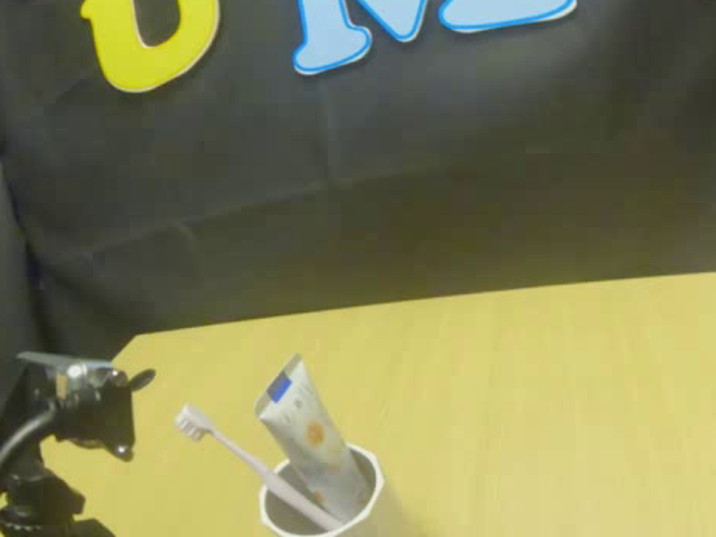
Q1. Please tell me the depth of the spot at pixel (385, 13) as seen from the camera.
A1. About 548 millimetres

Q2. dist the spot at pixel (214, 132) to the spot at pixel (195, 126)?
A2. About 41 millimetres

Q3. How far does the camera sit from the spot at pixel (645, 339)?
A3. About 447 millimetres

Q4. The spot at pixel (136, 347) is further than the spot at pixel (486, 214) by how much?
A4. About 251 millimetres

